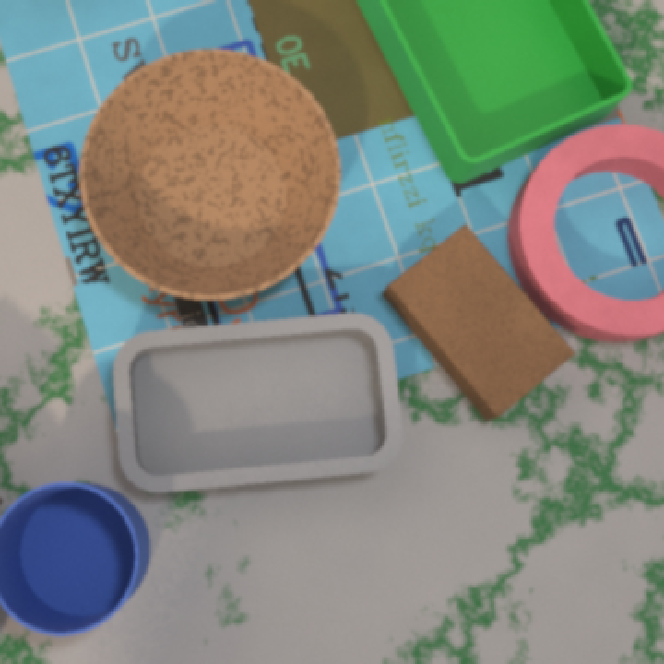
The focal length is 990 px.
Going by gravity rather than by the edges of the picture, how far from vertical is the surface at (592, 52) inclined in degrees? approx. 0°
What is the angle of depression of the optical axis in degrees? approx. 79°
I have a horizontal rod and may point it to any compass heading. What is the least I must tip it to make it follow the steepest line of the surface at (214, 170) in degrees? approx. 0°
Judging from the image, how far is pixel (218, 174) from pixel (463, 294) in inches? approx. 6 inches
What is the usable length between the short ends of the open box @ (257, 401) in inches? approx. 5 inches
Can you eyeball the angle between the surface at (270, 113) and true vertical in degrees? approx. 33°
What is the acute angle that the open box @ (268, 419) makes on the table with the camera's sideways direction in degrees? approx. 6°
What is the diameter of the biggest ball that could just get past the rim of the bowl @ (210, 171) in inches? approx. 5 inches
